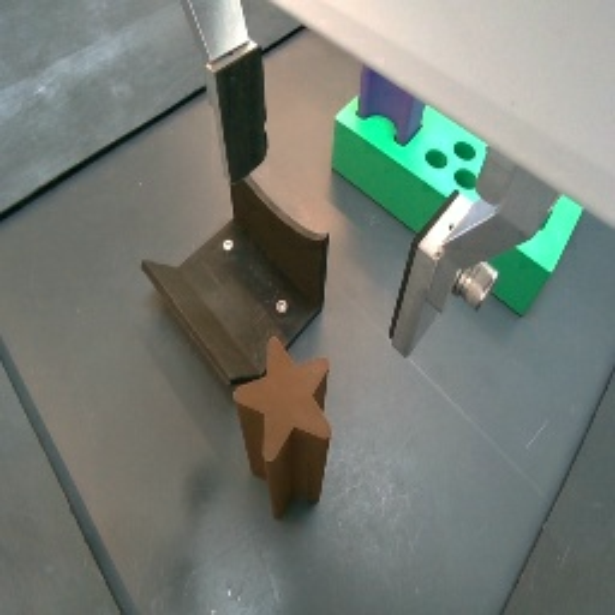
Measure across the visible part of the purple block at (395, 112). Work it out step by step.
Physical span ≈ 6.5 cm
Edges: (362, 90), (420, 128)
Span in the image = sqrt((420 - 362)^2 + (128 - 90)^2) = 69 px
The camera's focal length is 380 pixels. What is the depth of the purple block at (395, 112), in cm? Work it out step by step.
Depth = focal length * physical span / span in the image = 380 * 6.5 / 69 = 35.8 cm
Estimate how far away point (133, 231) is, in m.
0.384
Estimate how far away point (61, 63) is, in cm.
41.0
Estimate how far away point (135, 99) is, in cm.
44.7
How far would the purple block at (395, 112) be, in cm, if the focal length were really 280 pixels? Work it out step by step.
Depth = focal length * physical span / span in the image = 280 * 6.5 / 69 = 26.4 cm
